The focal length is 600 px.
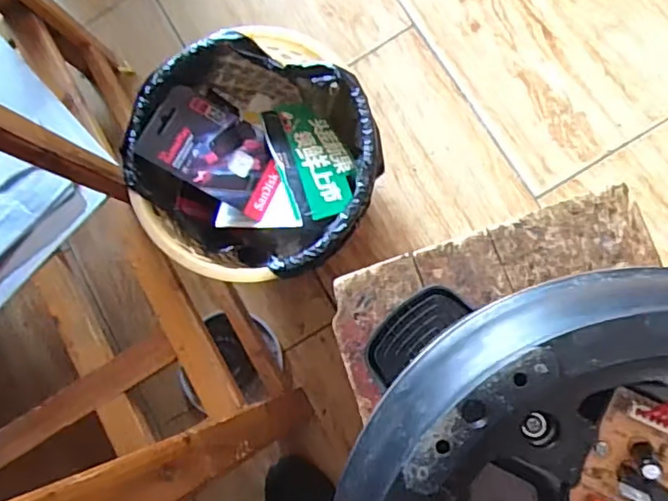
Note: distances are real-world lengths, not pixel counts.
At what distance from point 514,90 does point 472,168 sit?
0.399ft

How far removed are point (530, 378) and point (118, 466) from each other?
0.248 metres

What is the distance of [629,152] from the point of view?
0.786m

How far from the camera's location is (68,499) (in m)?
0.289

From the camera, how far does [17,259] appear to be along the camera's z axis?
70.5 cm

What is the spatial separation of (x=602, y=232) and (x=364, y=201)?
0.238 m

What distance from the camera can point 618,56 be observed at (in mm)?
799

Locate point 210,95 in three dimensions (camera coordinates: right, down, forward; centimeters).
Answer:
(-14.3, -17.8, 68.9)

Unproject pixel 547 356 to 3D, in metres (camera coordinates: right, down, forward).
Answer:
(0.075, 0.037, 0.209)

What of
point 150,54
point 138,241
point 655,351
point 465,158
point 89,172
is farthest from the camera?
point 150,54

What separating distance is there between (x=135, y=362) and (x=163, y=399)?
19.9 cm

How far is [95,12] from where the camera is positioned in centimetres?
93.0

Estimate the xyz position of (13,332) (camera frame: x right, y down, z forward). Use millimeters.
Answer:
(-479, 123, 893)

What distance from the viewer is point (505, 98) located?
818 millimetres

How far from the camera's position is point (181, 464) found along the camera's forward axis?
1.323 feet

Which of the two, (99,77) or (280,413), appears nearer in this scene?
(280,413)

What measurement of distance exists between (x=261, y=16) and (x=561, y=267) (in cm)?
66.2

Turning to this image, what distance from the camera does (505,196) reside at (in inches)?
31.33

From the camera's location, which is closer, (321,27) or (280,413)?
(280,413)

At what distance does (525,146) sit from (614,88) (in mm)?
138

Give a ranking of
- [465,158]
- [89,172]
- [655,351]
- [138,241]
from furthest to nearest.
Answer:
[465,158] → [138,241] → [89,172] → [655,351]

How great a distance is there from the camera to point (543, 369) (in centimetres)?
20.8

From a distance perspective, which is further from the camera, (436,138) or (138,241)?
(436,138)
